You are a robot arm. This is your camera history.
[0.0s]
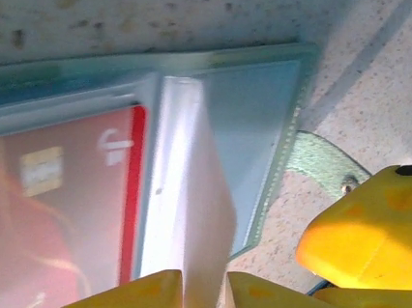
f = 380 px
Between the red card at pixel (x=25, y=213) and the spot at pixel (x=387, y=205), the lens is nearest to the red card at pixel (x=25, y=213).
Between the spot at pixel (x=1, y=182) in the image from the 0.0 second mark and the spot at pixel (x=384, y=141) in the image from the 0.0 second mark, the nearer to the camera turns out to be the spot at pixel (x=1, y=182) in the image from the 0.0 second mark.
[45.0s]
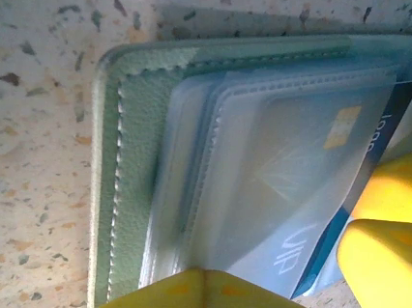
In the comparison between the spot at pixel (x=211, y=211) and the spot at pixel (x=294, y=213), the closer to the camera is the spot at pixel (x=211, y=211).
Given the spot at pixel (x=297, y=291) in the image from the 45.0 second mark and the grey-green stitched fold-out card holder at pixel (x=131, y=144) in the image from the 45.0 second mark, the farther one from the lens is the spot at pixel (x=297, y=291) in the image from the 45.0 second mark.
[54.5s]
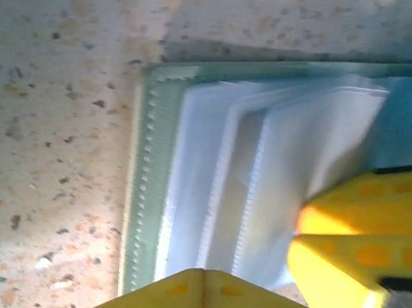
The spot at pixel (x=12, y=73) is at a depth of 7.5 cm.
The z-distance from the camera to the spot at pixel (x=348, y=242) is 12.4 cm.
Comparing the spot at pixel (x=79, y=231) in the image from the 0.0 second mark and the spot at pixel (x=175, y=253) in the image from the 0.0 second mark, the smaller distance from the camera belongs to the spot at pixel (x=79, y=231) in the image from the 0.0 second mark.
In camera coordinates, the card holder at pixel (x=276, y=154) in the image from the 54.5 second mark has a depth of 12.4 cm.
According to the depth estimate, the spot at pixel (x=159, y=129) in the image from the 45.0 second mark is 6.6 cm from the camera.
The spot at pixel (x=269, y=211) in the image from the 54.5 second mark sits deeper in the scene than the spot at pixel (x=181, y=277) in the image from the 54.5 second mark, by 5.3 cm.
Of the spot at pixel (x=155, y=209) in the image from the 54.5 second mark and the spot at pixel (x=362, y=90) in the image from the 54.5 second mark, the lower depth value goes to the spot at pixel (x=155, y=209) in the image from the 54.5 second mark.
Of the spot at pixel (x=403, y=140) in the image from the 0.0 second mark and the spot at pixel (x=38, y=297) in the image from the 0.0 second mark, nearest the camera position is the spot at pixel (x=38, y=297) in the image from the 0.0 second mark.
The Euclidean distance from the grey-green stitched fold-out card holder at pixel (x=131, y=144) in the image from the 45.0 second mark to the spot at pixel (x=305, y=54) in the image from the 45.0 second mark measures 4.0 cm.
